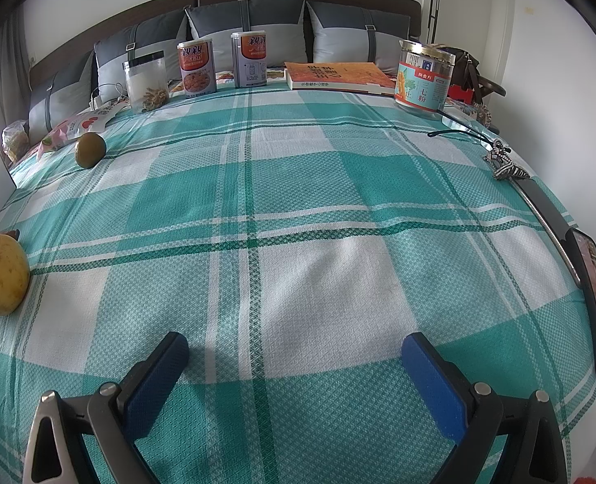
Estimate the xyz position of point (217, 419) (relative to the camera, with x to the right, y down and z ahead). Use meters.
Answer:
(-0.034, 0.073, 0.082)

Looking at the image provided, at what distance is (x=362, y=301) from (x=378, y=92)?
43.2 centimetres

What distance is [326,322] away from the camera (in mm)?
115

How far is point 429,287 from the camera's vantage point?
12.7 centimetres

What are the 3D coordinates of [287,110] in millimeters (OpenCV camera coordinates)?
(-13, -177, 307)

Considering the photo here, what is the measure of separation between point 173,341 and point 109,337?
5.3cm

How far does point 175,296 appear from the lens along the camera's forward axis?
122mm

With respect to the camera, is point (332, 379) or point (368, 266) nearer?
point (332, 379)

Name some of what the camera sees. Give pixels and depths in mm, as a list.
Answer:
- round tin (422, 81): 299 mm
- taller can (250, 60): 371 mm
- orange book (341, 76): 400 mm

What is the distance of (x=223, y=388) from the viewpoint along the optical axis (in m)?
0.092

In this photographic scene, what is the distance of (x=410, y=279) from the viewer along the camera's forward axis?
0.431ft

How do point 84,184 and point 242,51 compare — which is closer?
point 84,184

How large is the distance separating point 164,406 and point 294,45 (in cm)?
137.8

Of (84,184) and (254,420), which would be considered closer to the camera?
(254,420)

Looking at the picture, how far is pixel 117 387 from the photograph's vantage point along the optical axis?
56mm

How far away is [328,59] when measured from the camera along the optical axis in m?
1.000

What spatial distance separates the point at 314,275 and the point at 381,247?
46 millimetres

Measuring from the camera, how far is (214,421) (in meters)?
0.081
